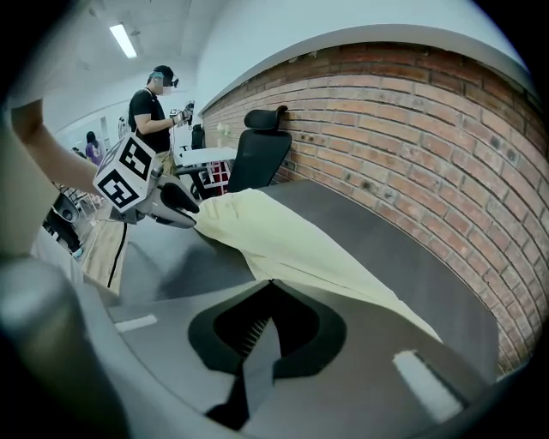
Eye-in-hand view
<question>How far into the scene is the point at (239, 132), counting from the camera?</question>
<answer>roughly 119.7 cm</answer>
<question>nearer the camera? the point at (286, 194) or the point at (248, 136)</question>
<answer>the point at (286, 194)</answer>
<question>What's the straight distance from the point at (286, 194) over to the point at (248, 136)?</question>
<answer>roughly 60.5 cm</answer>
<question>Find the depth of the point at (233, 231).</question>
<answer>roughly 30.2 cm</answer>
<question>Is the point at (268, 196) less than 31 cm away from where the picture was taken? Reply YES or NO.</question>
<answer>NO</answer>
